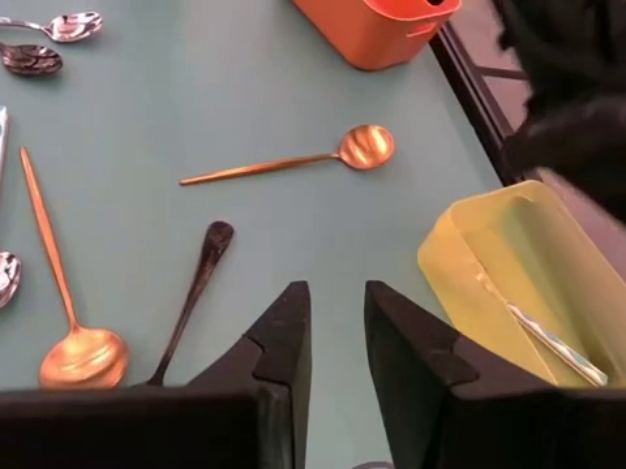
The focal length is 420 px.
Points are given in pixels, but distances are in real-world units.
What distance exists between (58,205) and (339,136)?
0.265 metres

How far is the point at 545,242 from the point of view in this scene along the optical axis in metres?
0.402

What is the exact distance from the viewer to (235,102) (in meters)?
0.413

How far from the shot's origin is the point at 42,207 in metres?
0.297

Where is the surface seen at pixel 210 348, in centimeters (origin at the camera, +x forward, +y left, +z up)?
(29.0, 7.1, -7.9)

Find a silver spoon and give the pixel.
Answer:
(554, 341)

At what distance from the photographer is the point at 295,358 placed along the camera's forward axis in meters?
0.068

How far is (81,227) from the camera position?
0.991 feet

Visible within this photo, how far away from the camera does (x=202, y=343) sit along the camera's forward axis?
0.290 metres

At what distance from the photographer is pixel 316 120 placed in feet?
1.432

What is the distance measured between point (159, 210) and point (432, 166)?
0.284m

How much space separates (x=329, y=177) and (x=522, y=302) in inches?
8.31

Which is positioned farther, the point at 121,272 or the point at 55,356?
the point at 121,272

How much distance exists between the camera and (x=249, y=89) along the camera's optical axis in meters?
0.429

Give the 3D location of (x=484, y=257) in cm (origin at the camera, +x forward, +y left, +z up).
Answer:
(40.6, -16.1, -2.1)

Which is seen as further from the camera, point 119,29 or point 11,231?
point 119,29

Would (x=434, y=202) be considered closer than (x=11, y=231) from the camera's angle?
No

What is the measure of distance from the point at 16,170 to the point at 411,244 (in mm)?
332
